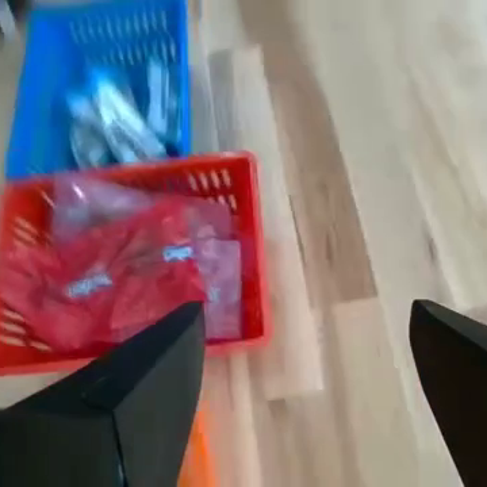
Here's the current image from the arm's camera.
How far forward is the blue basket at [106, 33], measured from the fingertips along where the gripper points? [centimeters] 28.3 centimeters
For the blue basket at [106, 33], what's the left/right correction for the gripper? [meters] Left: 0.142 meters
